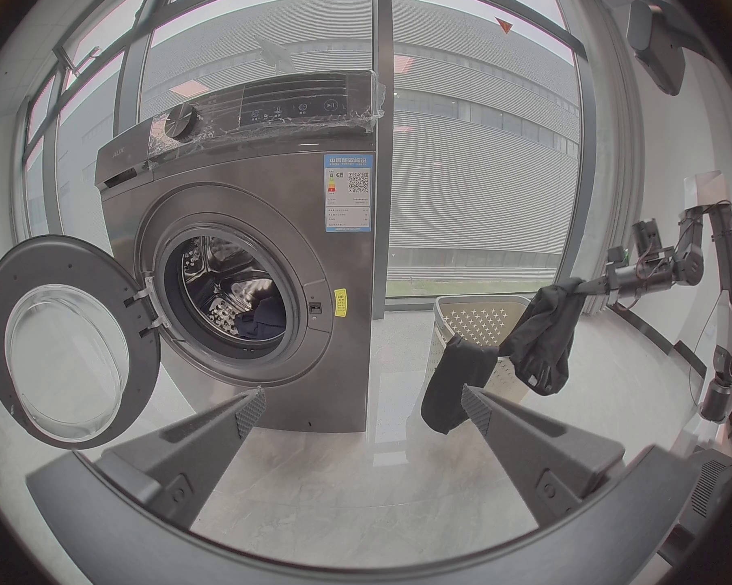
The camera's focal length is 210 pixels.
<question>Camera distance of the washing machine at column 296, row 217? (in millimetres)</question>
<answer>285</answer>
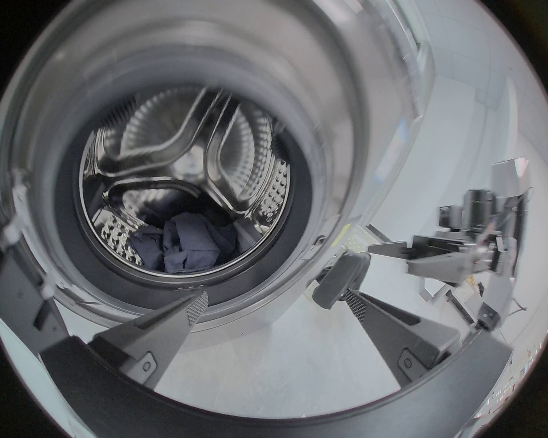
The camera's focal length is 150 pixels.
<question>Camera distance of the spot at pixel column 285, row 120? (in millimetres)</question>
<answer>98</answer>
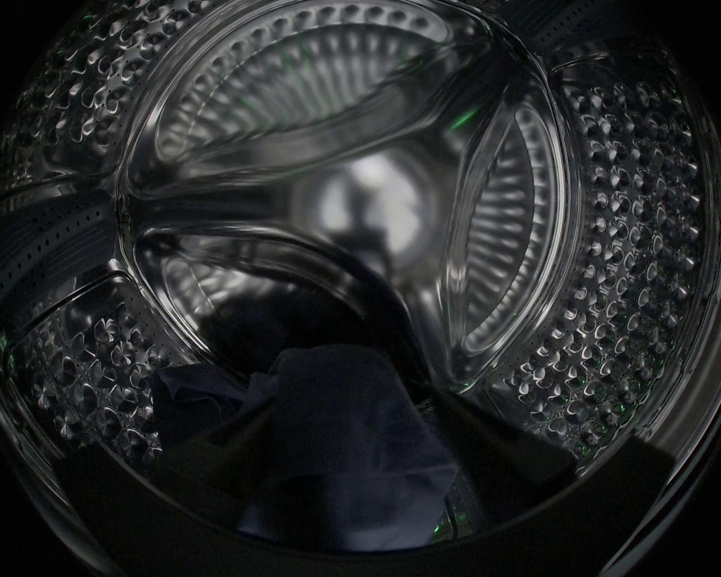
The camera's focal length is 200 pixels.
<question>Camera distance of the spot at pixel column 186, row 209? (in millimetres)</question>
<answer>115</answer>
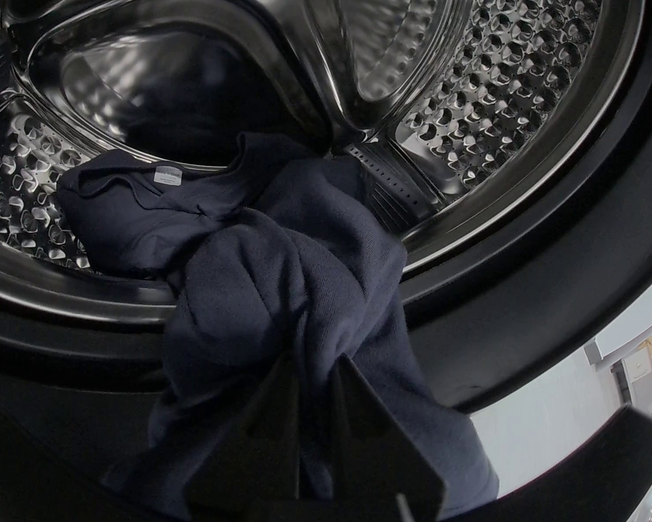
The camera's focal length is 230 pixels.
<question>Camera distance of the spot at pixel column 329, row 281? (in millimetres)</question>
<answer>72</answer>
